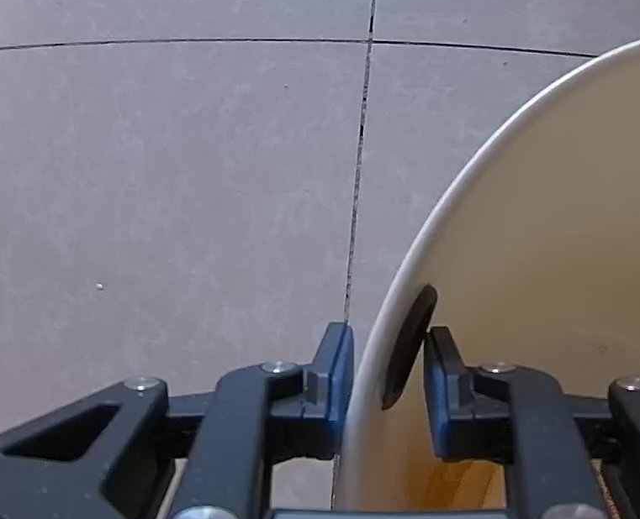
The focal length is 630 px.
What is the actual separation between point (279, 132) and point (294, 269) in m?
0.102

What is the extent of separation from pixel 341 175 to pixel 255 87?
0.329ft

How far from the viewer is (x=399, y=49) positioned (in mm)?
447

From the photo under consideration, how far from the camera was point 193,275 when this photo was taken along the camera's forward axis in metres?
0.427

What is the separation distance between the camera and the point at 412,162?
0.418m

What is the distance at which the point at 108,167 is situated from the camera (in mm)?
460

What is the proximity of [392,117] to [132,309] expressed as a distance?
0.741 feet

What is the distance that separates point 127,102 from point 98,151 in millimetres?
45

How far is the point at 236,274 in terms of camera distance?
1.384 feet

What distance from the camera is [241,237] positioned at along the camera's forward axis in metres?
0.428

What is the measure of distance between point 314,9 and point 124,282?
9.96 inches

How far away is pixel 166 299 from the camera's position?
0.426m

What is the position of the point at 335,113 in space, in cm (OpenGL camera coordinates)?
(1.0, 10.3, -44.0)

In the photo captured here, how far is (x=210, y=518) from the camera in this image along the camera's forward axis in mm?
69

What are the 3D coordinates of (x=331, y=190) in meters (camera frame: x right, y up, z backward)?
(0.008, 0.047, -0.424)

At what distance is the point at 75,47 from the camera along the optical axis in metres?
0.497

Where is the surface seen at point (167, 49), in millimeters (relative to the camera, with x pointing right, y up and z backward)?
(-126, 166, -481)

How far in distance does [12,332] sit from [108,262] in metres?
0.098
